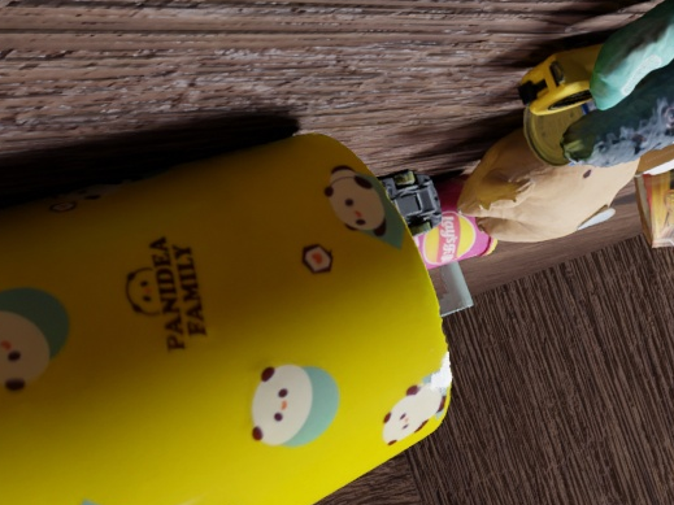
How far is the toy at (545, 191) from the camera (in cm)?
86.6
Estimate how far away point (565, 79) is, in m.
0.655
